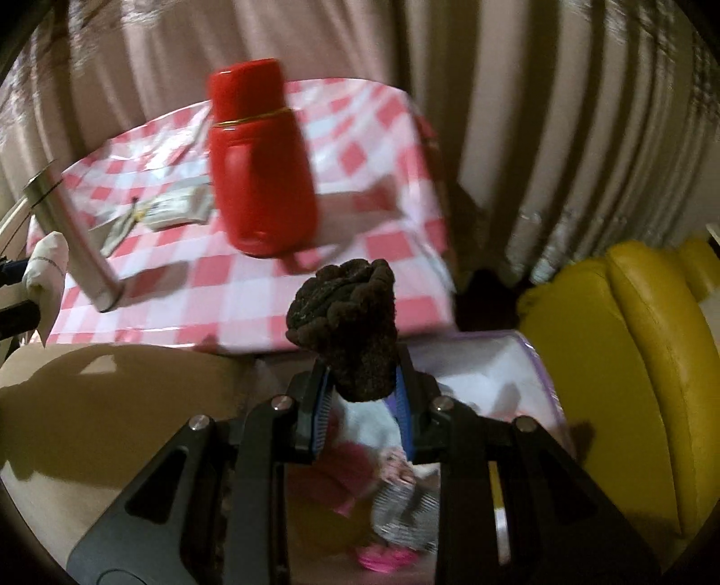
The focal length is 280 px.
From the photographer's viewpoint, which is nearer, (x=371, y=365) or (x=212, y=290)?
(x=371, y=365)

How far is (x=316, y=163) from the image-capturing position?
50.3 cm

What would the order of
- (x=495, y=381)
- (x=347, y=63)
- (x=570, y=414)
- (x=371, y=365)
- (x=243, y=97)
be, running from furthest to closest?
(x=347, y=63), (x=570, y=414), (x=495, y=381), (x=243, y=97), (x=371, y=365)

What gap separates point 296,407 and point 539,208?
85.9 centimetres

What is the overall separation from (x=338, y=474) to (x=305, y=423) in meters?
0.238

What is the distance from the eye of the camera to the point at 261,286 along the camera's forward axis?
0.960 feet

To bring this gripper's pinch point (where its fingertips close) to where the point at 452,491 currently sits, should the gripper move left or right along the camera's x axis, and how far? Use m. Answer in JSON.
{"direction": "right", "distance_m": 0.018}

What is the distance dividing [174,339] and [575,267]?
2.421ft

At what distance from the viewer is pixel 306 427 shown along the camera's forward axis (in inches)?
2.75

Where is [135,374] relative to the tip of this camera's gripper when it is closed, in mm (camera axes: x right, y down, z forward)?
(-182, 38, 26)

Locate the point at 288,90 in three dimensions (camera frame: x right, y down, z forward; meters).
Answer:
(-0.183, -0.461, 0.538)

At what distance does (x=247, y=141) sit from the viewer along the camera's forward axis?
225 millimetres

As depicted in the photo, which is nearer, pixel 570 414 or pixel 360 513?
pixel 360 513

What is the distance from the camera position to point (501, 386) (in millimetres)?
319

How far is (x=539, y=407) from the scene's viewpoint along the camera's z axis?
24.2cm

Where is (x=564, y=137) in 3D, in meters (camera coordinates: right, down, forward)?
(0.523, -0.374, 0.510)

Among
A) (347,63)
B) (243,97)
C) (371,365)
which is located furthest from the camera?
(347,63)

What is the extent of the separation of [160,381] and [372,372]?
0.594 feet

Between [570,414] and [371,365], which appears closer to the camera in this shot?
[371,365]

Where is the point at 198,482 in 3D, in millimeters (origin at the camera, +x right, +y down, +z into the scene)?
(-39, 47, 43)

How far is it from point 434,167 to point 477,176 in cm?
31.8

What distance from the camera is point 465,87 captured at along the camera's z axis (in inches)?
19.37

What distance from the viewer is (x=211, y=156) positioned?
246 mm

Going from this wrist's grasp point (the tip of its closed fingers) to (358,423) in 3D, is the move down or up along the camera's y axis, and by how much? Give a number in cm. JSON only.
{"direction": "down", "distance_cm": 12.4}

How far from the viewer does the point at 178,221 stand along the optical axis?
1.223 ft

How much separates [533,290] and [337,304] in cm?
85.7

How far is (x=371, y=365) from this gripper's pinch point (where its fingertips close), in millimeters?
29
